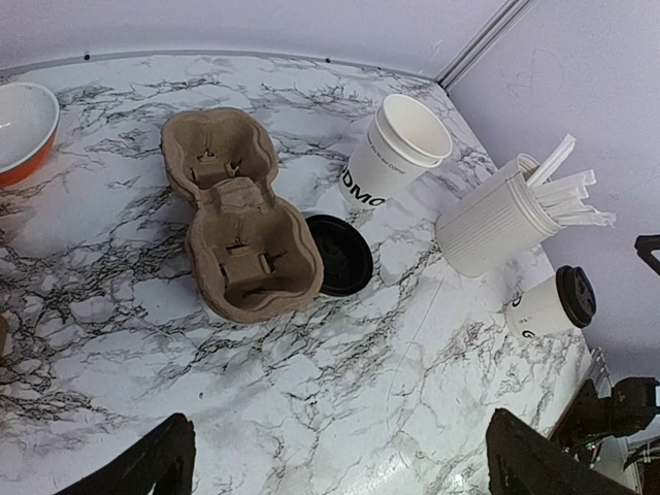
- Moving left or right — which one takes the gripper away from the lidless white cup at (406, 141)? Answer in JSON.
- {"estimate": "left"}
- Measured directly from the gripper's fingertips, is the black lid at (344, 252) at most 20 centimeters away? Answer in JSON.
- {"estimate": false}
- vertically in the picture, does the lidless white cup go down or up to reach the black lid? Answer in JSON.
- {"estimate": "down"}
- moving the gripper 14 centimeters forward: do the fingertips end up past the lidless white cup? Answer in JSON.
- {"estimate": false}
